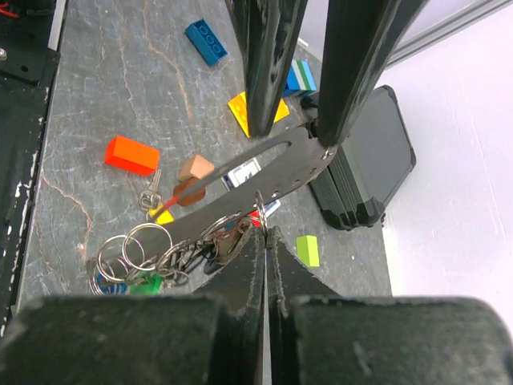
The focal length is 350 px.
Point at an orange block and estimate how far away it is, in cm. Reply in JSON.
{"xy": [131, 156], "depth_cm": 37.4}
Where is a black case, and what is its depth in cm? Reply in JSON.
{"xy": [355, 188], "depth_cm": 58.4}
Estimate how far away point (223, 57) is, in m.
0.533
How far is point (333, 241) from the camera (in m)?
0.656
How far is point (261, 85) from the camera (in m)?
0.106
